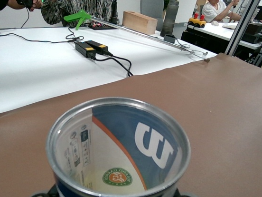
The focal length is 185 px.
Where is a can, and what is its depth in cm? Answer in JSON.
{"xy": [118, 157], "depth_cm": 16.6}
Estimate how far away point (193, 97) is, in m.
0.57
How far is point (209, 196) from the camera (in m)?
0.31
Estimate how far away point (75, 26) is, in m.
1.09
